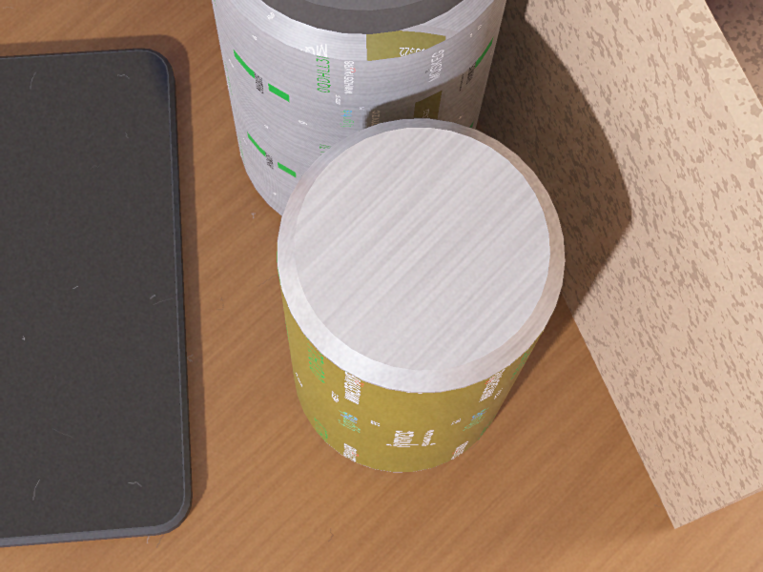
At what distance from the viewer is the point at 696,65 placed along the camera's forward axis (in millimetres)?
269

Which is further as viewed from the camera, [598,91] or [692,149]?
[598,91]

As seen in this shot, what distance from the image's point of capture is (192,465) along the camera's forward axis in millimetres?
409

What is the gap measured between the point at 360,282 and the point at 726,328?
84 millimetres

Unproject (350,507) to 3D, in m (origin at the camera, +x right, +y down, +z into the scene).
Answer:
(-0.009, 0.067, 0.407)

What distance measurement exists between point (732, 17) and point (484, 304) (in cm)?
20.7

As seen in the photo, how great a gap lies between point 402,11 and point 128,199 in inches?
6.36

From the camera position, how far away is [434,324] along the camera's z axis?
0.978ft

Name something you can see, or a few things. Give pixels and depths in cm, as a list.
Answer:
- can [415,288]: 30.0 cm

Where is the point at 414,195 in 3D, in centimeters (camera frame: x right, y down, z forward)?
(0.8, -2.1, 30.7)

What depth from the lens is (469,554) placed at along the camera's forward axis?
0.404 metres

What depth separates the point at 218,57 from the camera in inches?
17.69

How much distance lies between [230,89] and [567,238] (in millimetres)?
109

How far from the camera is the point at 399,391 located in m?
0.299

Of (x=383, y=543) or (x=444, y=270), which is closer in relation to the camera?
(x=444, y=270)

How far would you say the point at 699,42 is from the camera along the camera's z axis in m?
0.267

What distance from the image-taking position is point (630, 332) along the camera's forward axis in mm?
376

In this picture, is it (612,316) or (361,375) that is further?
(612,316)
